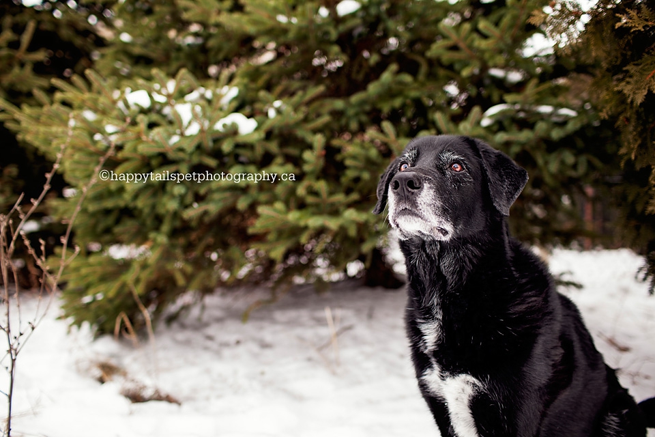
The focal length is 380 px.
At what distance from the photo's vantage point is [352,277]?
5.73 metres

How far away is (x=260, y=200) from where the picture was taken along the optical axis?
344 cm

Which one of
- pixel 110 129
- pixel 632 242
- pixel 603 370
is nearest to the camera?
pixel 603 370

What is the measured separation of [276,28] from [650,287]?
360cm

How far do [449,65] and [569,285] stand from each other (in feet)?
8.29

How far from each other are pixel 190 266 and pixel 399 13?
312 cm

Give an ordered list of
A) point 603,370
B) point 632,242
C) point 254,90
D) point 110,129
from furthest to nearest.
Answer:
point 254,90, point 110,129, point 632,242, point 603,370

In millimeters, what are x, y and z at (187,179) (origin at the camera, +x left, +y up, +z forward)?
(1276, 351, 3439)

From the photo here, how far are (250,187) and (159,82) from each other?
1159 millimetres

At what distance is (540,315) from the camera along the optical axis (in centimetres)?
187

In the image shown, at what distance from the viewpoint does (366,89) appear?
423cm

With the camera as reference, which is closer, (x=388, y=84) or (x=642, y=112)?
(x=642, y=112)

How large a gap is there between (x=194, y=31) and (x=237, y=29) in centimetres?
106

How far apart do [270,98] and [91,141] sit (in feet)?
5.09

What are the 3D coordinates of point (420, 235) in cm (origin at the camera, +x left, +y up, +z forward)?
(-49, -9, 197)

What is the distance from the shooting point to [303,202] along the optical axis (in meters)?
3.79

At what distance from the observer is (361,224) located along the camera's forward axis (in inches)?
141

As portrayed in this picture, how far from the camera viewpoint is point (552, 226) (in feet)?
13.3

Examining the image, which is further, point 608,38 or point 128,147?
point 128,147

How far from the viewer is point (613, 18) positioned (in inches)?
83.3

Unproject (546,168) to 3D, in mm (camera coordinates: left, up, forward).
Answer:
(-1840, 422, 3180)

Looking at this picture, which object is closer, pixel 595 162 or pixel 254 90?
pixel 595 162

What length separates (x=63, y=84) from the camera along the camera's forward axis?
3.42 metres
